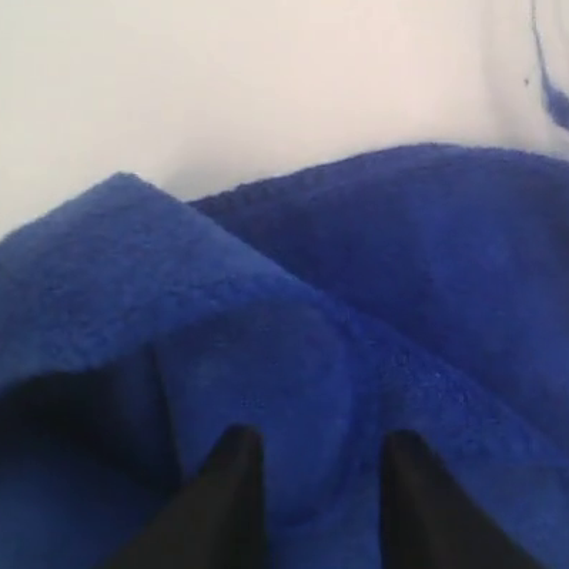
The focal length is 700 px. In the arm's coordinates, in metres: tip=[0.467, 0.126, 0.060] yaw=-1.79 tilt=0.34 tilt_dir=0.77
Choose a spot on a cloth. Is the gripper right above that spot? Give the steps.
Cloth: pixel (429, 290)
Spot straight below the gripper: (359, 416)
Offset right in the picture ~ 0.013 m
Offset up in the picture ~ 0.026 m
Picture right, in the arm's axes = (cos(yaw), sin(yaw)) = (cos(-1.79), sin(-1.79)) = (-0.217, -0.976)
Picture up, in the arm's axes = (-sin(yaw), cos(yaw)) = (0.976, -0.217)
Move = offset right * picture right + offset up * picture up = 0.013 * (-0.217, -0.976) + 0.026 * (0.976, -0.217) = (0.023, -0.018) m
New position = tip + move = (0.467, 0.126) + (0.023, -0.018) = (0.490, 0.108) m
Length of the move = sqrt(0.023**2 + (-0.018)**2) = 0.029 m
Lined up (within 0.02 m)? 0.029 >= 0.02, so no
